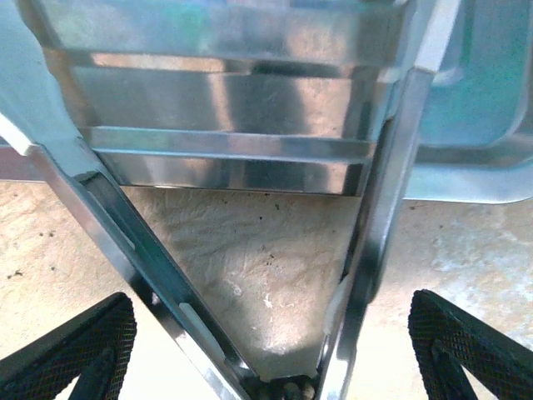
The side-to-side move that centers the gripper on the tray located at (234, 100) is 1.4 centimeters left.
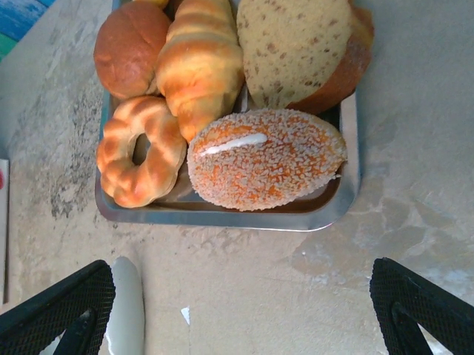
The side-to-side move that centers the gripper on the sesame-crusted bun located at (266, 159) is 1.4 centimeters right.
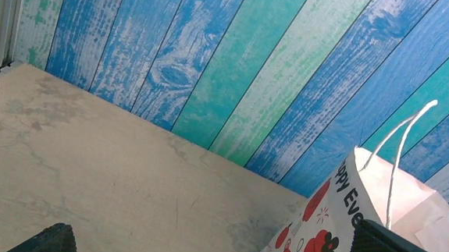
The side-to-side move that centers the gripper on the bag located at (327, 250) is 11.0 centimeters right.
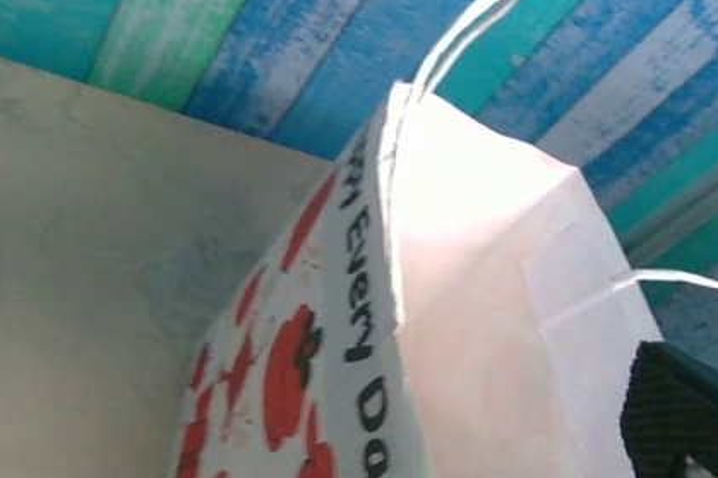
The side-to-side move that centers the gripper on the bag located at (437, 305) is 7.7 centimeters right.
